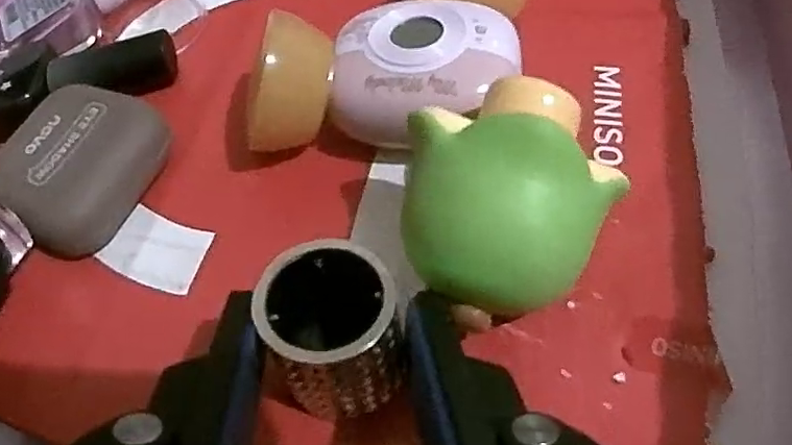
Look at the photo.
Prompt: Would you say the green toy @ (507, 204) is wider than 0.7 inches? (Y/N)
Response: Y

